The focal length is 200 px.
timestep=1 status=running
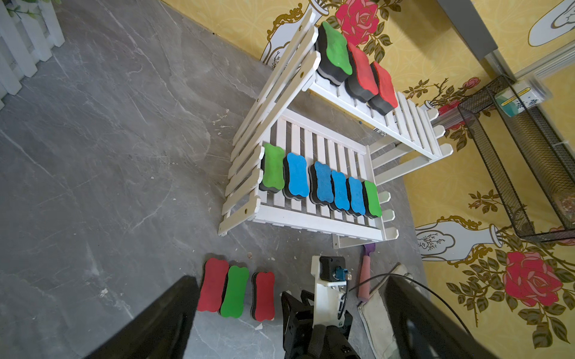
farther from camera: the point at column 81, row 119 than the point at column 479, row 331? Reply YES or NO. NO
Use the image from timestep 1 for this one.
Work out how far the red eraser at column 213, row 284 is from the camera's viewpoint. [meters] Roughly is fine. 0.32
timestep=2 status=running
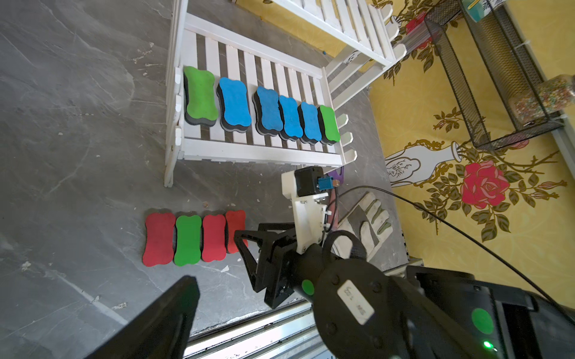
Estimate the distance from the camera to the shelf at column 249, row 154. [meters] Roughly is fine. 0.28
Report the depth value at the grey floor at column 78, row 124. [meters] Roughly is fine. 0.30
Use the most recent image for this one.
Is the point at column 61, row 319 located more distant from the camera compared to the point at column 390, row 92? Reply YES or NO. NO
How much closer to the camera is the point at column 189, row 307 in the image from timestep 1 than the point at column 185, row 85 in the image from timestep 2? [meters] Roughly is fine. 0.16
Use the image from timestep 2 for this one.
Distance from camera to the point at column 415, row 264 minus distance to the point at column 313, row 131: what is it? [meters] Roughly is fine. 0.32
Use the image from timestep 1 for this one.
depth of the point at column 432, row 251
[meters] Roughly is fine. 0.75
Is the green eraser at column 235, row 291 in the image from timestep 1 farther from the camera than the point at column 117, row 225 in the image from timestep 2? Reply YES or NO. YES
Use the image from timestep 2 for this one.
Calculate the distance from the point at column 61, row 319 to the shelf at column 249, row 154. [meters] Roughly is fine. 0.29
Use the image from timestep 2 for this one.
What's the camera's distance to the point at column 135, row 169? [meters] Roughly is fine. 0.32
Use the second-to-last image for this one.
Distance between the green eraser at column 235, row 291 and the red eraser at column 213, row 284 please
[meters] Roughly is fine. 0.04
